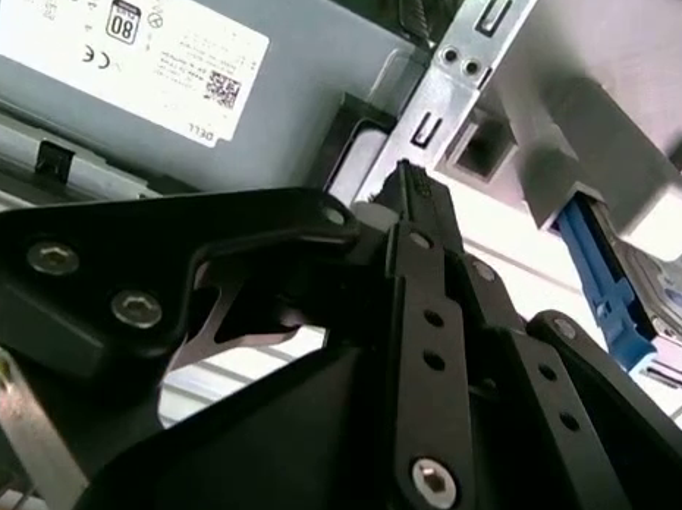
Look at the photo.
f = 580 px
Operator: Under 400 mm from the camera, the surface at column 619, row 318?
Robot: yes
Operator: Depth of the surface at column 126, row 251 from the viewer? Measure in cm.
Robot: 8.5 cm, roughly.
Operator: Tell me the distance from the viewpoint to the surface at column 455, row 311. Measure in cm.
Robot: About 9.9 cm from the camera.
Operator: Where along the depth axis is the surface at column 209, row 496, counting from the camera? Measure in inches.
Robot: 2.4 in.
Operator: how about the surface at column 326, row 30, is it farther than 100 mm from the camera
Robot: yes
